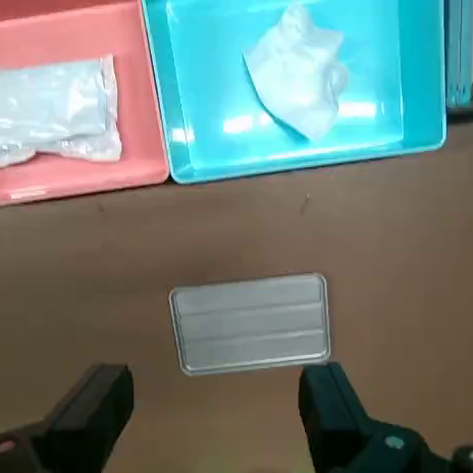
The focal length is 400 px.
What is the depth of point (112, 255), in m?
0.589
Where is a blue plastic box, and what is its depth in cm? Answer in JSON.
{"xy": [413, 143], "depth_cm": 50.8}
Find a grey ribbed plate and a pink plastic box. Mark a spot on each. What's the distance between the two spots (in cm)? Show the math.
Grey ribbed plate: at (250, 321), depth ≈ 60.8 cm
Pink plastic box: at (47, 195), depth ≈ 48.9 cm
Offset in the image plane ≈ 31.1 cm
Depth offset = 60.8 − 48.9 = 11.9 cm
Total distance = √(offset in the image plane² + depth offset²) = √(31.1² + 11.9²) = 33.3 cm
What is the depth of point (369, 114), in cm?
53.8
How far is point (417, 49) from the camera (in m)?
0.483
